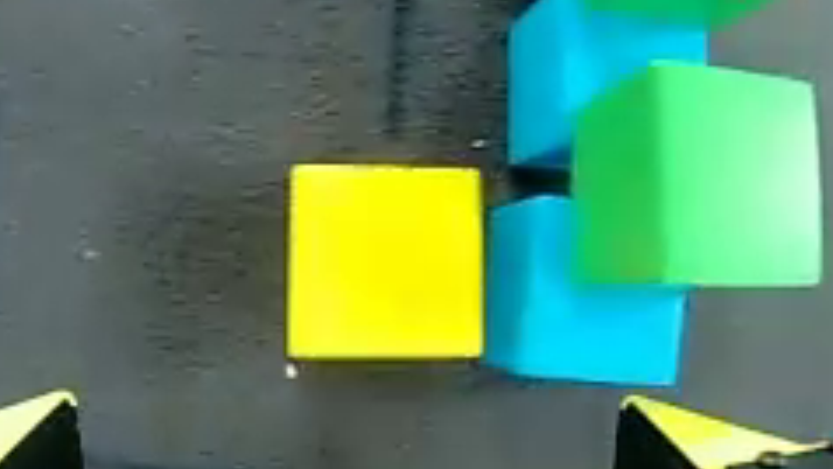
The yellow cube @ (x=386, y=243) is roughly 3.0 centimetres across.
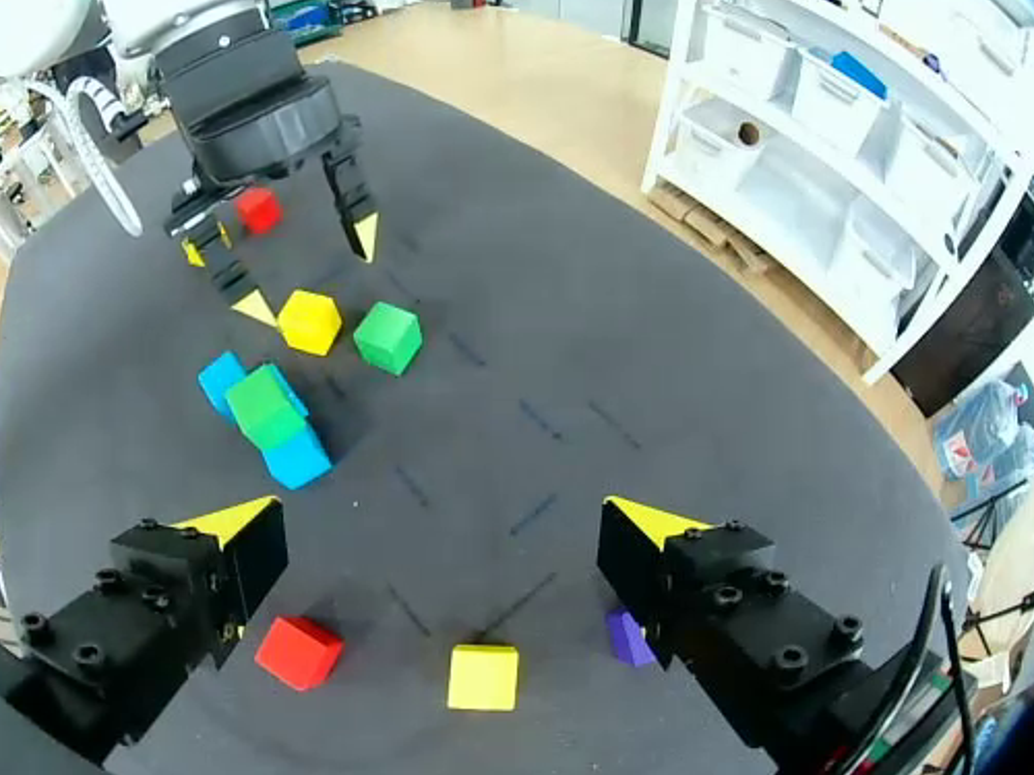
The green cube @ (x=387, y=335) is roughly 3.8 centimetres across.
